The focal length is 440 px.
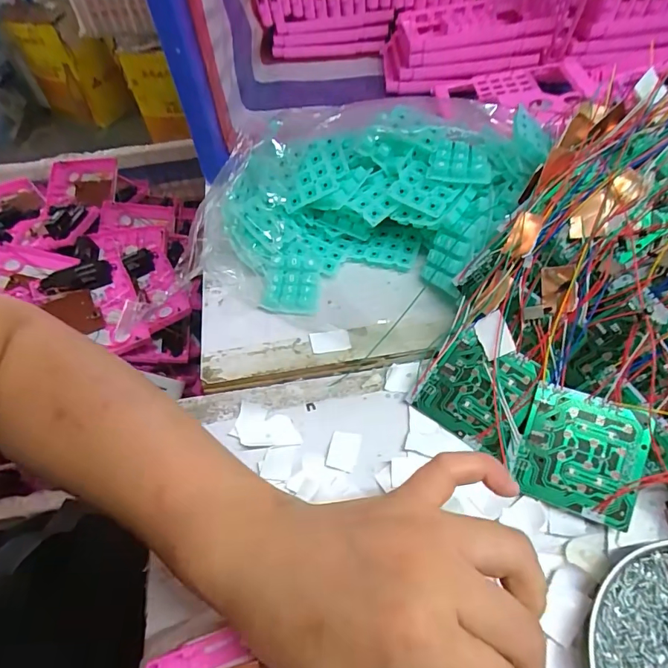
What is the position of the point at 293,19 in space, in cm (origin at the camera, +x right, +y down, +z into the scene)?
(-5.8, -45.2, 64.0)

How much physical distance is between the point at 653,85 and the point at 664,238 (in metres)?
0.10

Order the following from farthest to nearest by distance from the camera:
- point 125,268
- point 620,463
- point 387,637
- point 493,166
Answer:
point 125,268 → point 493,166 → point 620,463 → point 387,637

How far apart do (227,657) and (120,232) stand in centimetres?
74.6

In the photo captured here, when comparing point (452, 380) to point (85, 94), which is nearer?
point (452, 380)

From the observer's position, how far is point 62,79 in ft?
5.96

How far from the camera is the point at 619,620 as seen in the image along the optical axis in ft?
0.79

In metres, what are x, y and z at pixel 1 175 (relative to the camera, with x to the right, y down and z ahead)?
(-0.749, -0.358, 1.002)

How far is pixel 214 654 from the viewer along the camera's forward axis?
0.22 meters

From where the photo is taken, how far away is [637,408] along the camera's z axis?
0.897 feet

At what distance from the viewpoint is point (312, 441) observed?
12.57 inches

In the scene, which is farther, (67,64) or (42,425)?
(67,64)

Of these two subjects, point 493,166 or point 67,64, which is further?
point 67,64

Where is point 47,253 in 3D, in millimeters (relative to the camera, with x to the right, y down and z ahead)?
(-471, -133, 730)

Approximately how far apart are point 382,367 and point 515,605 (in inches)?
7.85

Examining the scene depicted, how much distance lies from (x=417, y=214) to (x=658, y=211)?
16.4 cm

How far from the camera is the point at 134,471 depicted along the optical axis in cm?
21.3

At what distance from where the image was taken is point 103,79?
5.626 feet

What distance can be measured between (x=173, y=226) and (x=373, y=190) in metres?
0.62

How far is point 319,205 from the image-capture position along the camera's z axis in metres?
0.40

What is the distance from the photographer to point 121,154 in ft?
3.51

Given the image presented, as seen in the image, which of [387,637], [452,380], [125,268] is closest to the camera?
[387,637]

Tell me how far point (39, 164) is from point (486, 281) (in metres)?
1.08
